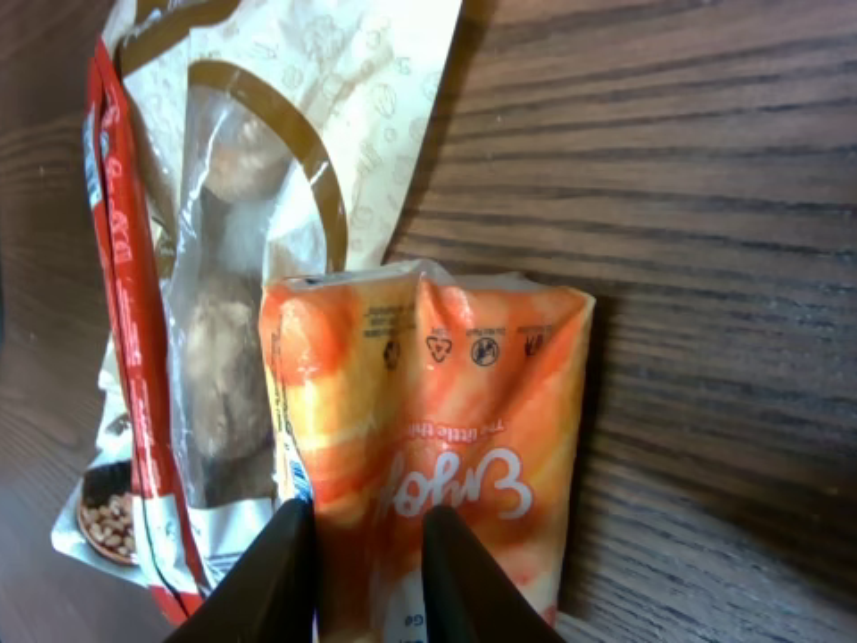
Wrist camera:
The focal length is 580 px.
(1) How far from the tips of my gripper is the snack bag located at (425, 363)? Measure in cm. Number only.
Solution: 3.0
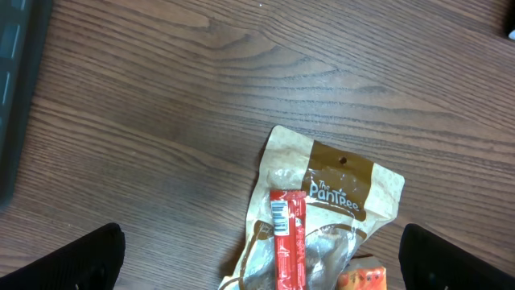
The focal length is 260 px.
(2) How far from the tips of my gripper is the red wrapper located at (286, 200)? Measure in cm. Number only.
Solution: 15.2
